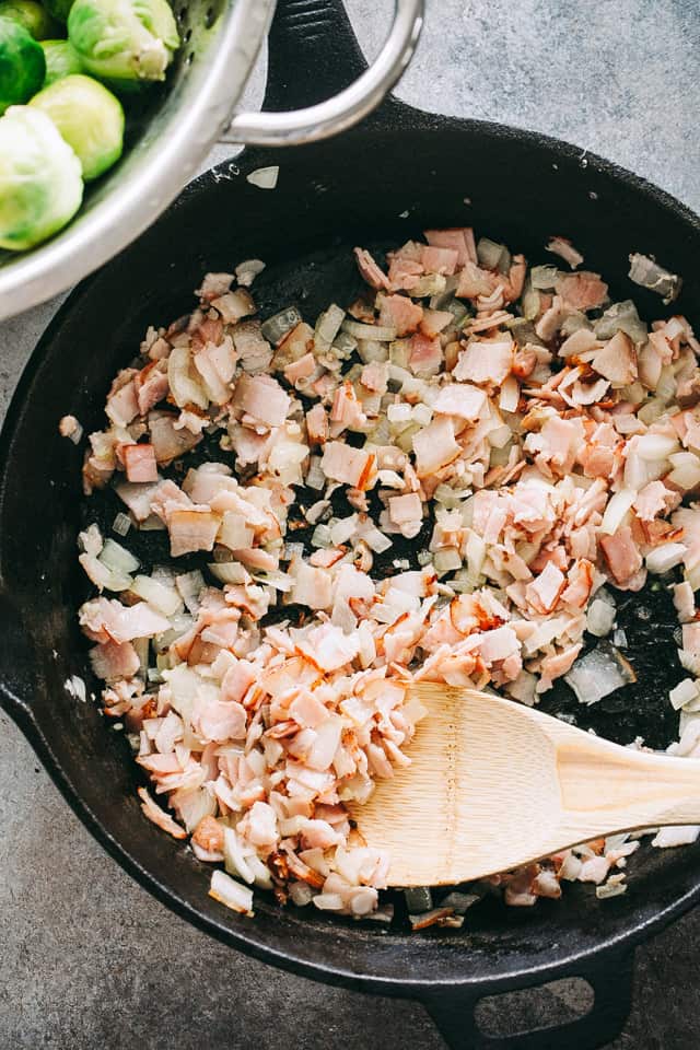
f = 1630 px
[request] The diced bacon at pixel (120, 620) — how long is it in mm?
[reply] Around 31 millimeters, longest side.
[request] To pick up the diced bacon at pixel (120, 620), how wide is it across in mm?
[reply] Best guess: 13 millimeters.
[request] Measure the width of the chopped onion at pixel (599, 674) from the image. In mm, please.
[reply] Looks like 16 millimeters.
